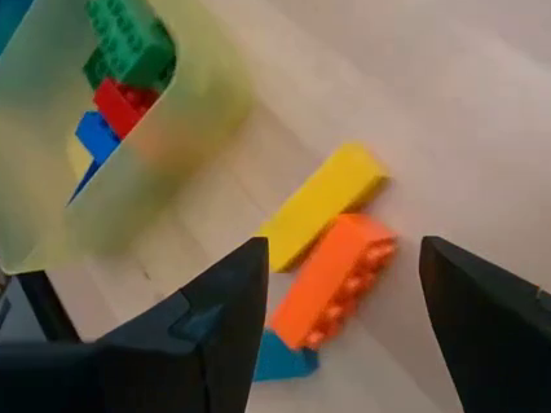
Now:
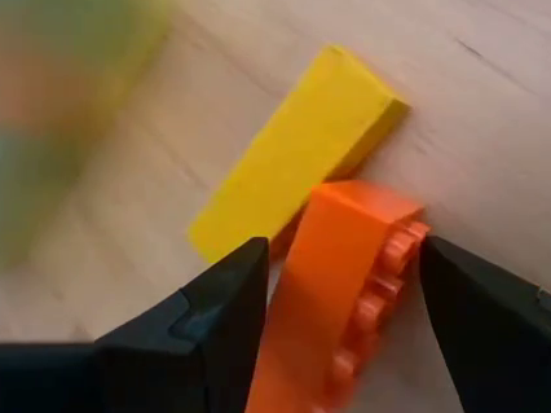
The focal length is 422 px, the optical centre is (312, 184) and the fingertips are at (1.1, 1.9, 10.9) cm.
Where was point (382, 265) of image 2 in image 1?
[363, 263]
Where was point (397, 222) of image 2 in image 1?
[375, 240]
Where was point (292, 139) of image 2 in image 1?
[322, 191]
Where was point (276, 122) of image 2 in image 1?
[314, 180]
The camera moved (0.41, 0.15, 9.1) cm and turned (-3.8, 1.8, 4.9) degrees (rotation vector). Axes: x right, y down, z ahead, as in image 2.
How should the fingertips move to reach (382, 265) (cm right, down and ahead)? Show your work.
Match in image 1: (363, 263)
Lens distortion: small
Without the rotation = (363, 263) rotated by (3.8, -1.8, -4.9) degrees = (354, 230)
Shift in y = 230 - 265 = -35 px
Pixels from centre = 230 - 184 = 46 px
Depth = (focal length * move down - pixels from centre * move ahead) / shift = (422 * 0.15 - 46 * 9.1) / (-35) = (63.3 - 418.6) / (-35) = -355.3 / (-35) = 10.2 cm
Right of the camera = (x - centre x) * depth / focal length = (382 - 312) * 10.2 / 422 = 1.7 cm
Down from the camera = (y - centre y) * depth / focal length = (265 - 184) * 10.2 / 422 = 2.0 cm
From the fingertips = (right, down, depth) - fingertips = (1.7, 2.0, 10.2) - (1.1, 1.9, 10.9) = (0.6, 0.1, -0.7) cm
Is that point where the fingertips would close? yes
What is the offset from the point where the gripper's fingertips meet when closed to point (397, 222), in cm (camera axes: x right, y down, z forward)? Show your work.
Match in image 1: (375, 240)
Lens distortion: small
Without the rotation = (375, 240) rotated by (3.8, -1.8, -4.9) degrees = (364, 207)
Shift in x = 364 - 397 = -33 px
Pixels from centre = 364 - 312 = 52 px
Depth = (focal length * move right - pixels from centre * move ahead) / shift = (422 * 0.41 - 52 * 9.1) / (-33) = (173.02 - 473.2) / (-33) = -300.18 / (-33) = 9.1 cm
Right of the camera = (x - centre x) * depth / focal length = (397 - 312) * 9.1 / 422 = 1.8 cm
Down from the camera = (y - centre y) * depth / focal length = (222 - 184) * 9.1 / 422 = 0.8 cm
From the fingertips = (right, down, depth) - fingertips = (1.8, 0.8, 9.1) - (1.1, 1.9, 10.9) = (0.7, -1.1, -1.8) cm
Is that point where the fingertips would close? maybe
